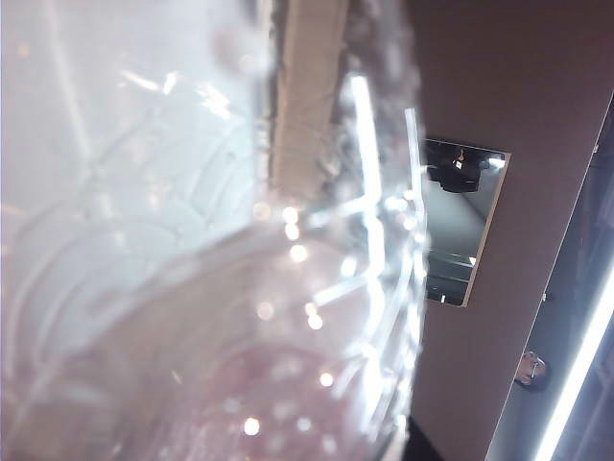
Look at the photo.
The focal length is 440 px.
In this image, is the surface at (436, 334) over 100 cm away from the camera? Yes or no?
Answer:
No.
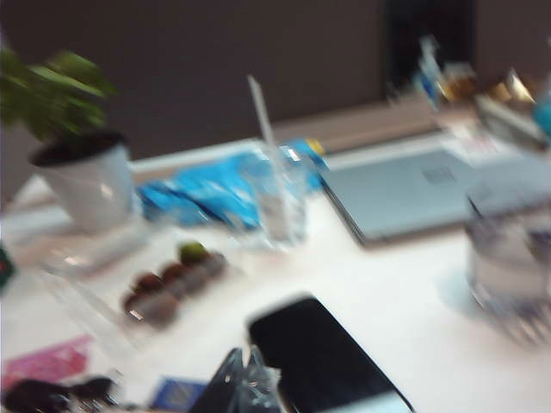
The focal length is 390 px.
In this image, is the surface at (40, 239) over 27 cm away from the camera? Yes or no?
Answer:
Yes.
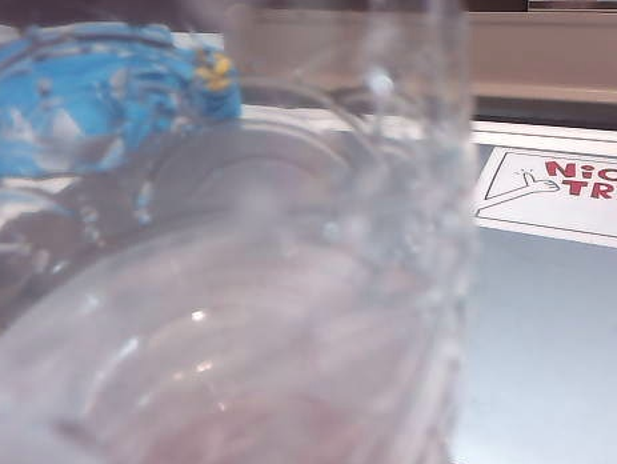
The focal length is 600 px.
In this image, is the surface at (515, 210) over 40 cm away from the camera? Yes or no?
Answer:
No.
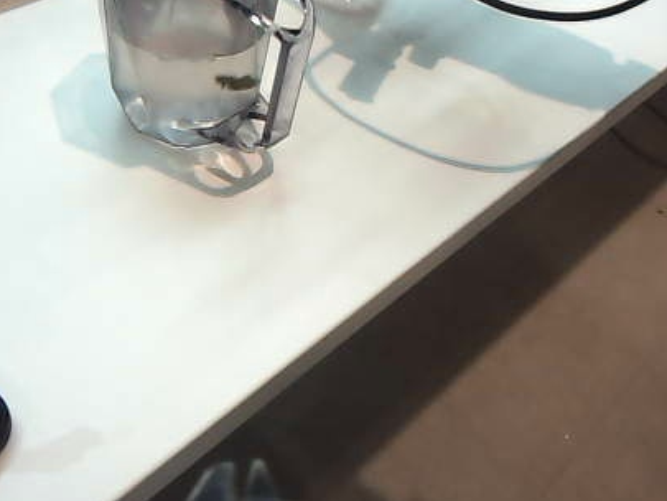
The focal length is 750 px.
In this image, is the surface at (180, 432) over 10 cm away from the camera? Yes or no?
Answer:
Yes.
